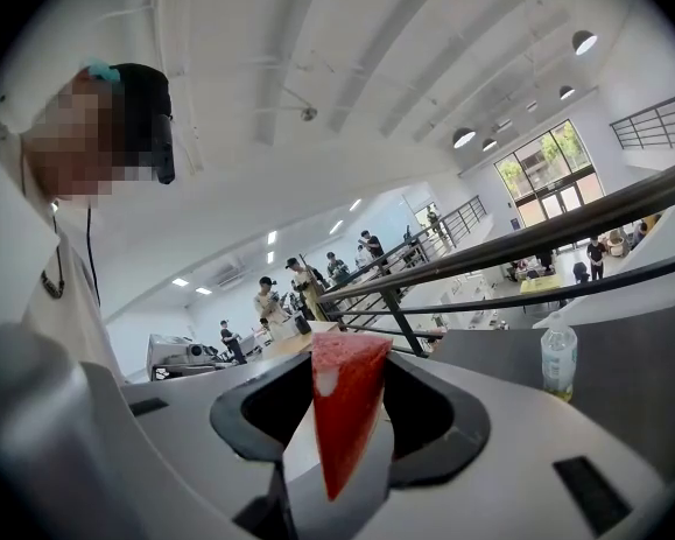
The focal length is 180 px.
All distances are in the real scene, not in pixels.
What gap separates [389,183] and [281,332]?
3.603m

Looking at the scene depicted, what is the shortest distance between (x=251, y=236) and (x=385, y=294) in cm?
199.0

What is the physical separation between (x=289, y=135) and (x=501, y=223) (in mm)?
7146

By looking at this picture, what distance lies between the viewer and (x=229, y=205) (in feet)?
7.138

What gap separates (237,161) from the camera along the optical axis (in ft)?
7.459

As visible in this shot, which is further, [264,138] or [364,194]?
[364,194]

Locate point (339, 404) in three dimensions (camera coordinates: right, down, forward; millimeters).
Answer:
(0, 67, 76)

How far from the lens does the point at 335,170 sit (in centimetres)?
298.7

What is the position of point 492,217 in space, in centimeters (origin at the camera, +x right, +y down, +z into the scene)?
(565.0, -195.0, 499.0)

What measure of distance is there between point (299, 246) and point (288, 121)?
416.5cm

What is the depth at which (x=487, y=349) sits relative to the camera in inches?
16.16

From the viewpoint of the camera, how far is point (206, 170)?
6.775ft

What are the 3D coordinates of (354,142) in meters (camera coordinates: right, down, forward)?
(0.344, -2.739, 3.313)

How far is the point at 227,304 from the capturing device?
19.827 feet

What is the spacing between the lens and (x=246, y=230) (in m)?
2.250

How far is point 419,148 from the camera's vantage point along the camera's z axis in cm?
432.2

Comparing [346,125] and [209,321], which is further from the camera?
[209,321]

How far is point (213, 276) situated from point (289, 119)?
5.857 m

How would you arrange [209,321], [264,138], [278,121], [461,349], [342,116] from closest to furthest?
[461,349]
[278,121]
[264,138]
[342,116]
[209,321]

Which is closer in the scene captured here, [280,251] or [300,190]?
[300,190]

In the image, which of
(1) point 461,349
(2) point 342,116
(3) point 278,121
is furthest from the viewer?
(2) point 342,116

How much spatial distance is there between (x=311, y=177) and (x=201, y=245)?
1.971 metres

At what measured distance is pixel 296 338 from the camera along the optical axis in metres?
1.952
